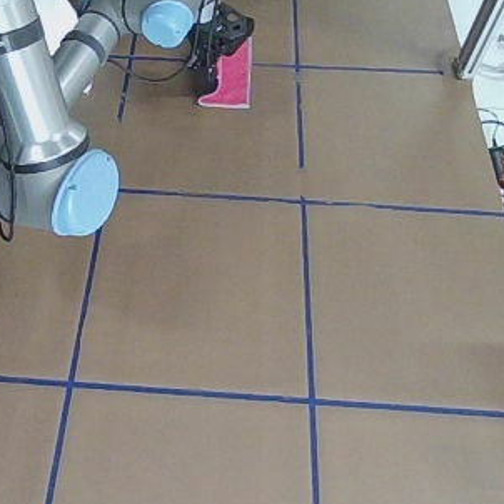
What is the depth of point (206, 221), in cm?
120.9
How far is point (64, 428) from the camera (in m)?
0.980
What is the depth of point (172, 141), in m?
1.329
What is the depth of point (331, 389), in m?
1.016
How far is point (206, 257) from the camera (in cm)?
116.0
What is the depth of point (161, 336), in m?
1.068
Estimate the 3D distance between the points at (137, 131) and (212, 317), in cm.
47.1
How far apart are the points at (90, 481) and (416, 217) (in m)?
0.771
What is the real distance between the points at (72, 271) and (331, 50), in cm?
83.6
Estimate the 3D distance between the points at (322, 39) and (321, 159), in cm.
38.8
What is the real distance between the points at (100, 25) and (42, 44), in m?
0.334
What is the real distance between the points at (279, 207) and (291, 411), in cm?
40.4
